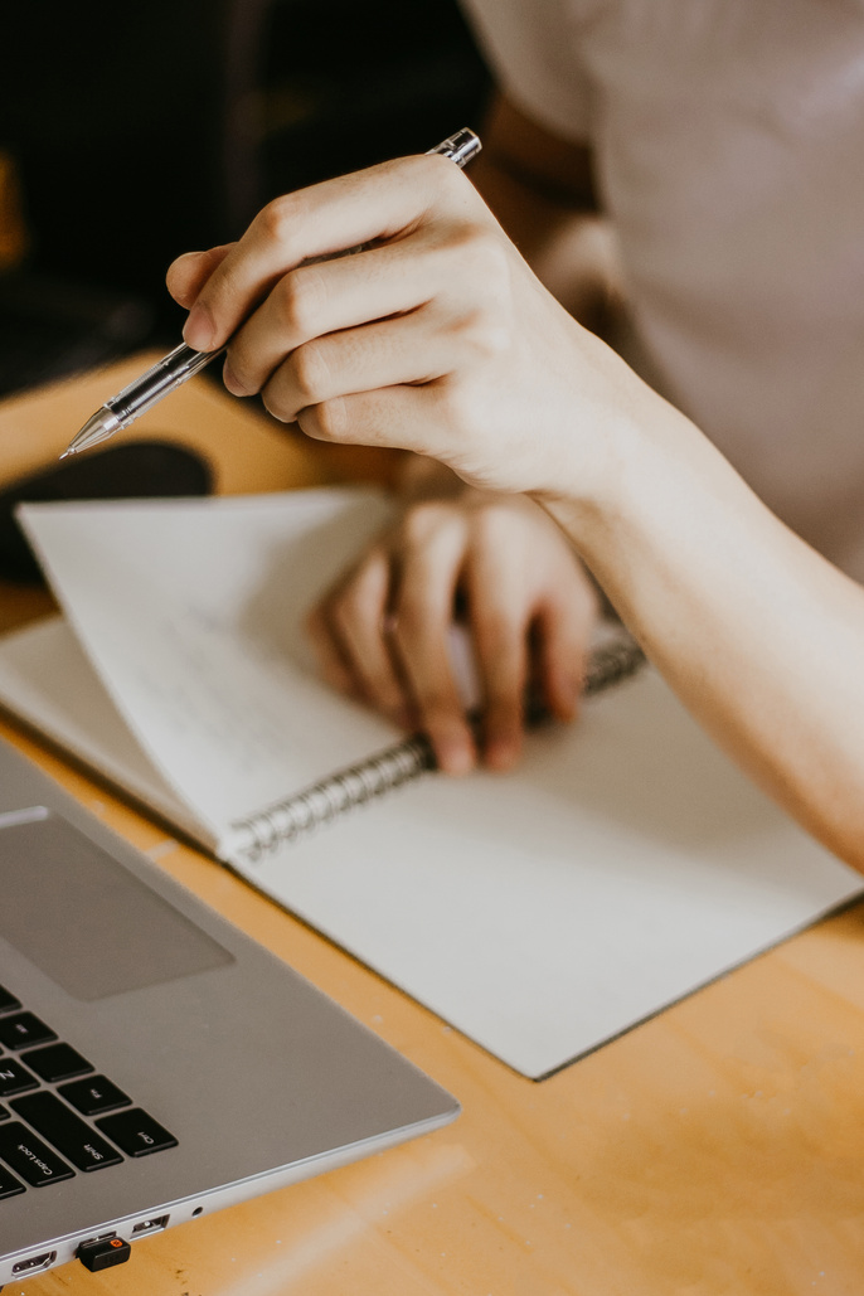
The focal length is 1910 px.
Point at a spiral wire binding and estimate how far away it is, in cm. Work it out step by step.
Position in the image: (389, 772)
Opposite edges: (233, 846), (641, 653)
Apparent size = sqrt((641 - 233)**2 + (846 - 653)**2) = 451 px
Actual size ~ 15.6 cm
Distance from the camera = focal length * actual size / apparent size = 1910 * 15.6 / 451 = 66.1 cm
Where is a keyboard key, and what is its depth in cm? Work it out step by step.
Position in the image: (66, 1131)
Opposite edges: (15, 1098), (119, 1164)
Apparent size = sqrt((119 - 15)**2 + (1164 - 1098)**2) = 123 px
Actual size ~ 3.2 cm
Distance from the camera = focal length * actual size / apparent size = 1910 * 3.2 / 123 = 49.7 cm
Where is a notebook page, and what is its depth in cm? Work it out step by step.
Position in the image: (216, 632)
Opposite edges: (125, 500), (311, 780)
Apparent size = sqrt((311 - 125)**2 + (780 - 500)**2) = 336 px
Actual size ~ 12.8 cm
Distance from the camera = focal length * actual size / apparent size = 1910 * 12.8 / 336 = 72.8 cm
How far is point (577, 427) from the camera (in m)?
0.558
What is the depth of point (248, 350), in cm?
52.2
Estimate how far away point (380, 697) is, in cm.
70.7
